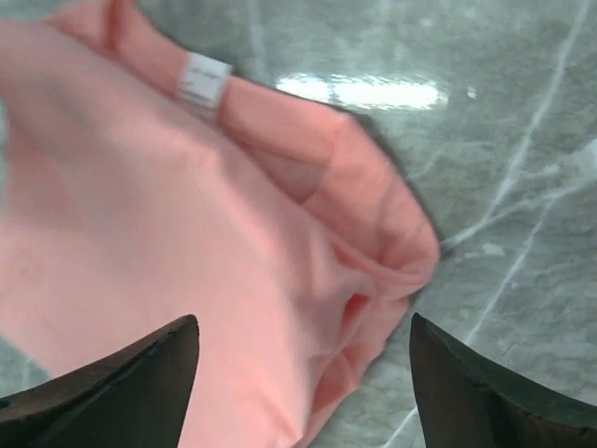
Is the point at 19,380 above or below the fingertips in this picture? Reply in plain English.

In the picture, the point at 19,380 is below the fingertips.

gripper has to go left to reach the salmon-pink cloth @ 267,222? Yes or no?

yes

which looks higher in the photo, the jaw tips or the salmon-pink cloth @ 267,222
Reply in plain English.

The salmon-pink cloth @ 267,222 is higher in the photo.

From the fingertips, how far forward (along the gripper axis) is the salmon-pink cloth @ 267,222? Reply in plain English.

The forward distance from the fingertips along the approach axis to the salmon-pink cloth @ 267,222 is 5.3 cm.

